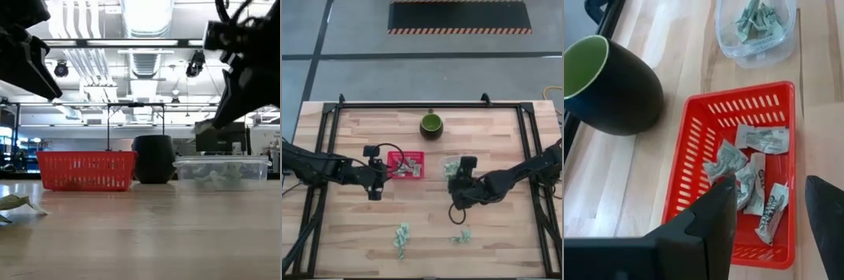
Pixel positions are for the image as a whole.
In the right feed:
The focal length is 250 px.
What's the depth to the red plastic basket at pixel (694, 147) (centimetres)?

Around 26.2 cm.

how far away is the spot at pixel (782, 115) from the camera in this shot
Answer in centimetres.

Maybe 24.9 cm.

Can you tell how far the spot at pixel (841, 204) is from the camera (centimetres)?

Depth: 7.0 cm.

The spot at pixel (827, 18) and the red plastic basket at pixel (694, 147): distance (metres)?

Approximately 0.228 m.

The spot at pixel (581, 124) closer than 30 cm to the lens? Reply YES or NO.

NO

